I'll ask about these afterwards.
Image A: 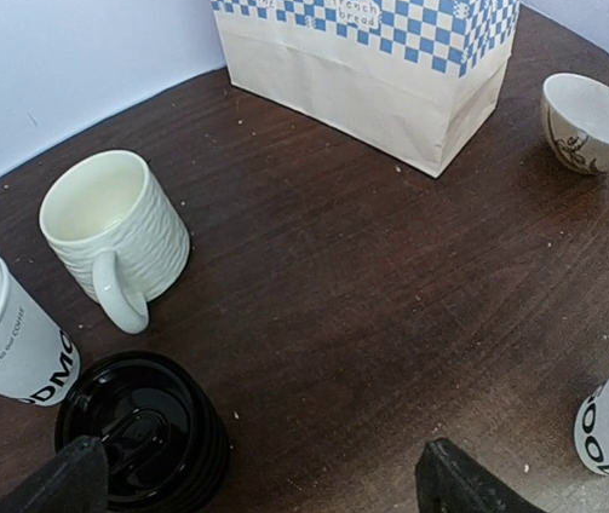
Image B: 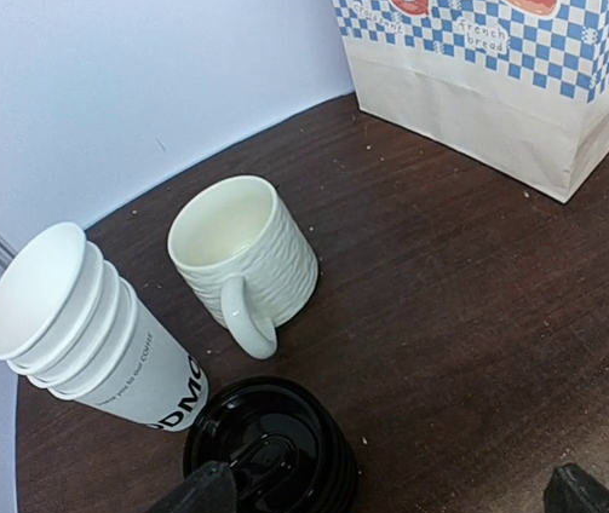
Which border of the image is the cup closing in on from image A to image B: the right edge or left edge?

Right edge

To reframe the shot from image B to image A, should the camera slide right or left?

Right

